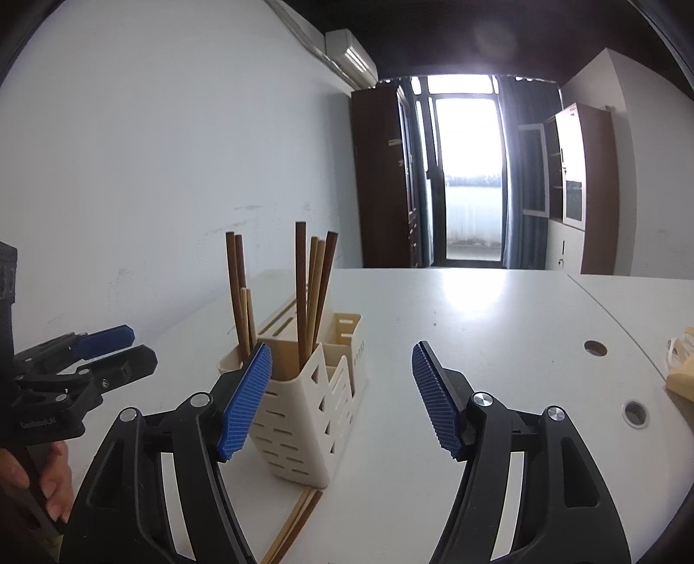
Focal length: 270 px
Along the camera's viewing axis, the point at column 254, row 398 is 9.4 centimeters out.
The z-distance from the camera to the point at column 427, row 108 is 216.5 centimeters.
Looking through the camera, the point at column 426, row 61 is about 179.5 centimeters away.
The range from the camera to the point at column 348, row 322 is 30.7 centimeters.
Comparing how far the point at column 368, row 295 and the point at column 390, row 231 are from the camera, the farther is the point at column 390, row 231.
